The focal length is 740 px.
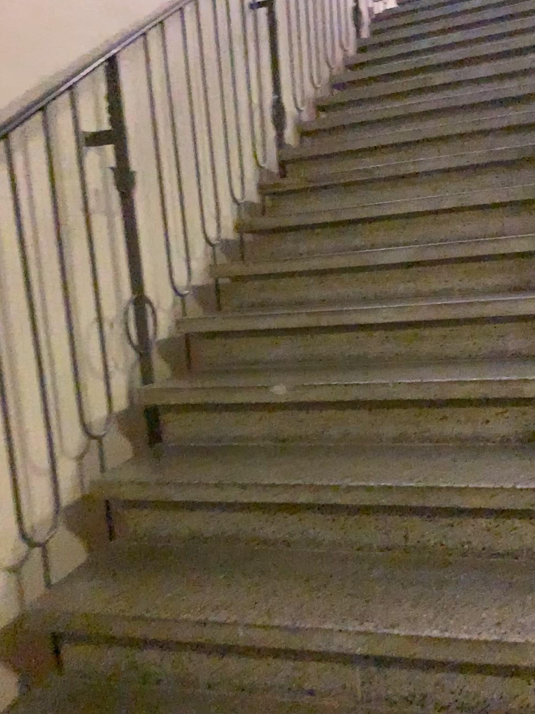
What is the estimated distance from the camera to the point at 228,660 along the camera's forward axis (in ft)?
4.64

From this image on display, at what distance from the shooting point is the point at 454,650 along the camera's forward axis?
125 centimetres

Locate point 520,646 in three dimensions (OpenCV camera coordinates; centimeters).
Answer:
(41, 47, 121)

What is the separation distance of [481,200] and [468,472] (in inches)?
51.6

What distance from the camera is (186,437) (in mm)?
1996

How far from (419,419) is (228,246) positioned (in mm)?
1260

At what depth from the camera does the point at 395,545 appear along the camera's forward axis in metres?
1.58

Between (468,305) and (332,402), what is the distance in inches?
19.2

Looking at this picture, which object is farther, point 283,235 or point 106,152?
point 283,235

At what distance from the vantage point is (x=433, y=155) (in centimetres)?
303

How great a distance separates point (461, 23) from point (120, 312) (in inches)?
130

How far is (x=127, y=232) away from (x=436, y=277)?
0.96 meters

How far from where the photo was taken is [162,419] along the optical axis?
6.80 ft

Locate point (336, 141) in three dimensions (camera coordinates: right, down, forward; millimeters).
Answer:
(318, -996, 3454)

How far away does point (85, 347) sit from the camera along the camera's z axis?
2.04 meters

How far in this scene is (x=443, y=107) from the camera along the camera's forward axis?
3.45 m

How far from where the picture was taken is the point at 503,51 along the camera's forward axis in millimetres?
3875

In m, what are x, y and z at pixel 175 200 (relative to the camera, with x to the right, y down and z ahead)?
(-0.32, -0.54, 2.58)

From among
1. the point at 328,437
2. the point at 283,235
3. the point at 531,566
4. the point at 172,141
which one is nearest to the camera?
the point at 531,566

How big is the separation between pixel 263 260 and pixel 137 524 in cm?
122

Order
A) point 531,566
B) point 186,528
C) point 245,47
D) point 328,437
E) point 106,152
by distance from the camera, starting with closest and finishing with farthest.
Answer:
1. point 531,566
2. point 186,528
3. point 328,437
4. point 106,152
5. point 245,47

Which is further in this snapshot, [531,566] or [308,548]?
[308,548]

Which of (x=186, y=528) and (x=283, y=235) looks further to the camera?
(x=283, y=235)
